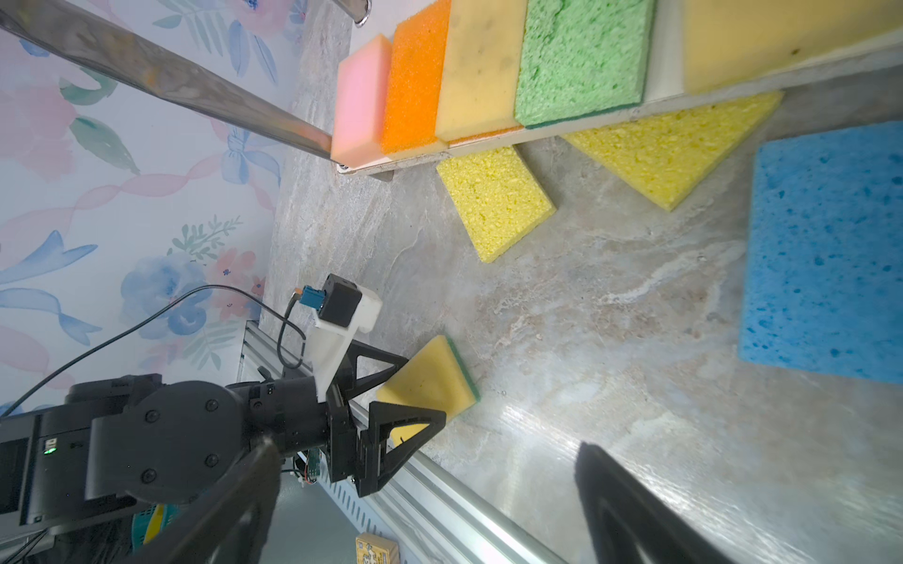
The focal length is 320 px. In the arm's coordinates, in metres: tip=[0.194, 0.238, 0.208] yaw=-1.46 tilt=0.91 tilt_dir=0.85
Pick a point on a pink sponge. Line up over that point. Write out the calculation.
Pink sponge: at (355, 136)
Going straight down, the gripper lands at: (601, 387)
Gap right in the picture ≈ -0.183 m
Gap up in the picture ≈ 0.219 m
Picture right, in the arm's axes = (cos(yaw), sin(yaw)) = (cos(-1.46), sin(-1.46)) = (0.111, -0.994)
Picture up, in the arm's axes = (-sin(yaw), cos(yaw)) = (0.994, 0.111)
Move = gap right × picture right + gap up × picture up = -0.183 × (0.111, -0.994) + 0.219 × (0.994, 0.111) = (0.197, 0.206) m
Goal = tip + move = (0.194, 0.238) + (0.197, 0.206) = (0.391, 0.444) m
Distance to move = √(0.197² + 0.206²) = 0.285 m
Lined up already (within 0.02 m)? 0.285 ≥ 0.02, so no
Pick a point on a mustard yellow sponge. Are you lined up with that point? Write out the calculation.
Mustard yellow sponge: at (503, 204)
Going straight down, the gripper lands at: (601, 387)
Gap right in the picture ≈ -0.067 m
Gap up in the picture ≈ 0.147 m
Picture right, in the arm's axes = (cos(yaw), sin(yaw)) = (cos(-1.46), sin(-1.46)) = (0.111, -0.994)
Picture up, in the arm's axes = (-sin(yaw), cos(yaw)) = (0.994, 0.111)
Move = gap right × picture right + gap up × picture up = -0.067 × (0.111, -0.994) + 0.147 × (0.994, 0.111) = (0.139, 0.083) m
Goal = tip + move = (0.194, 0.238) + (0.139, 0.083) = (0.333, 0.321) m
Distance to move = √(0.139² + 0.083²) = 0.162 m
Lined up (within 0.02 m)? 0.162 ≥ 0.02, so no
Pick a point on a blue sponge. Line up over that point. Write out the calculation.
Blue sponge: at (801, 222)
Going straight down, the gripper lands at: (601, 387)
Gap right in the picture ≈ 0.110 m
Gap up in the picture ≈ 0.095 m
Picture right, in the arm's axes = (cos(yaw), sin(yaw)) = (cos(-1.46), sin(-1.46)) = (0.111, -0.994)
Picture up, in the arm's axes = (-sin(yaw), cos(yaw)) = (0.994, 0.111)
Move = gap right × picture right + gap up × picture up = 0.110 × (0.111, -0.994) + 0.095 × (0.994, 0.111) = (0.107, -0.099) m
Goal = tip + move = (0.194, 0.238) + (0.107, -0.099) = (0.301, 0.139) m
Distance to move = √(0.107² + (-0.099)²) = 0.146 m
Lined up already (within 0.02 m)? 0.146 ≥ 0.02, so no
